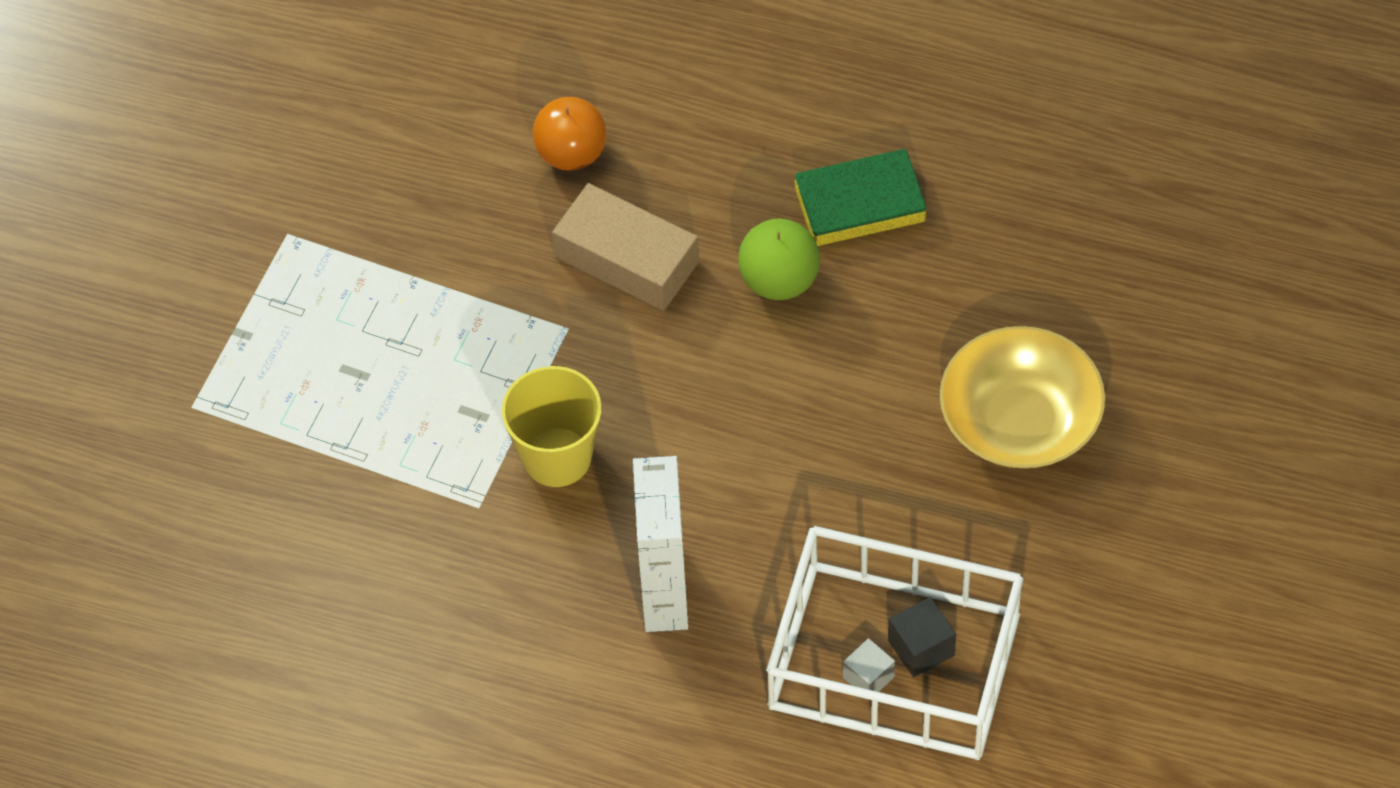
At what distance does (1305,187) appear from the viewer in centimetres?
367.0

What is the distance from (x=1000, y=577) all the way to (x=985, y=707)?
0.131m

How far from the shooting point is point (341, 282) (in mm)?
3645

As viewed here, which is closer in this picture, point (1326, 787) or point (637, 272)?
point (1326, 787)

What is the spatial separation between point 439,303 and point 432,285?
0.86 inches

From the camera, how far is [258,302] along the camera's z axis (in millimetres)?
3636

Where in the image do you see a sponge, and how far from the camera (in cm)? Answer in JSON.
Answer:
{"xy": [860, 197], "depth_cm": 364.9}

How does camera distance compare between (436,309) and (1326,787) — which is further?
(436,309)

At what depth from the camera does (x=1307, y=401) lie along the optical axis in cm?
354.7

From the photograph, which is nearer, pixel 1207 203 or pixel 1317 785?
pixel 1317 785

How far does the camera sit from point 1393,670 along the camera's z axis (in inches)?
133.88

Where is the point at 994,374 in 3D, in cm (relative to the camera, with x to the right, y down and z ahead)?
(27.6, -1.8, 356.1)

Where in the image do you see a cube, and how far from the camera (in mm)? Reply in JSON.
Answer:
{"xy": [921, 637], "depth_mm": 3382}

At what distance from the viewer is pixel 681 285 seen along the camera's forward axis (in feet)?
11.909

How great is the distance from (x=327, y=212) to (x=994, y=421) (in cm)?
68.4

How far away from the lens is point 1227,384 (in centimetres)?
355.9

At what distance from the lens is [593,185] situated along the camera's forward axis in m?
3.642

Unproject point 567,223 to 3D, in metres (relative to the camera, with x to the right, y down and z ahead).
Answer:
(-0.126, -0.163, 3.619)

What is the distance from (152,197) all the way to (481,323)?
0.359 meters
